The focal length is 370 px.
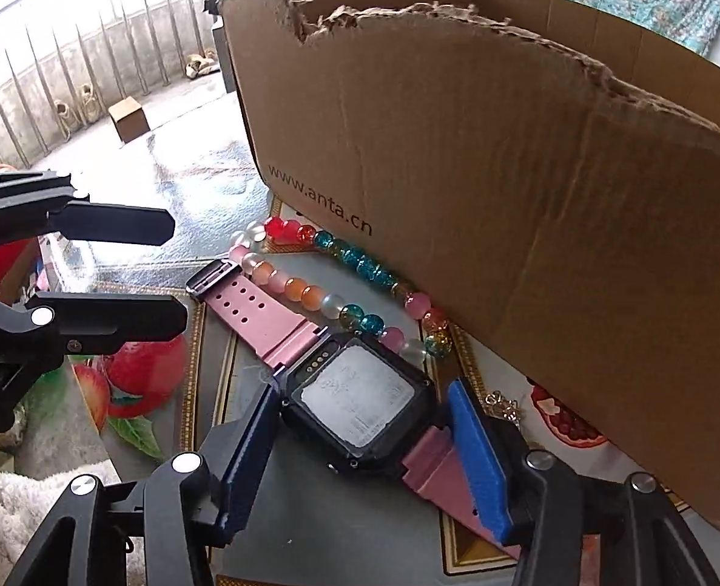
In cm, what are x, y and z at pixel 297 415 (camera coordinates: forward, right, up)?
(11.9, -2.1, -4.1)

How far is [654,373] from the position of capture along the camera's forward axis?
0.084 meters

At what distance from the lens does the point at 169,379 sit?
0.144 m

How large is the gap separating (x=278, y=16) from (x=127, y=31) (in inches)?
95.72

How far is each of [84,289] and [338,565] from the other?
19.9 cm

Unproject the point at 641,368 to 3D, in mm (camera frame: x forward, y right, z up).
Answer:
(87, 85, -22)

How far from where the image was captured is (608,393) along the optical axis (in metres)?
0.104

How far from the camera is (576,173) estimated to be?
7.1 centimetres

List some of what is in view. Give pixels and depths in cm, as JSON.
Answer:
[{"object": "table", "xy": [339, 516], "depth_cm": 11.1}, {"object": "box", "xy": [576, 237], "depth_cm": 8.2}]

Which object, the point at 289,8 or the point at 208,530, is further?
the point at 289,8

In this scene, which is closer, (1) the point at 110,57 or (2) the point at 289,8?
(2) the point at 289,8

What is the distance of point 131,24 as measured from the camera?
147.3 centimetres

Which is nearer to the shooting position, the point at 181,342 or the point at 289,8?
the point at 289,8

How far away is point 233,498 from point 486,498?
0.197 feet

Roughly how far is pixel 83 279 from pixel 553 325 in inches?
9.66

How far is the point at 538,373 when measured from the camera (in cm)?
12.9

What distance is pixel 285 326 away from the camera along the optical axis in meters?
0.151

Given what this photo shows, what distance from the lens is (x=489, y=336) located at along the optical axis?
140 mm
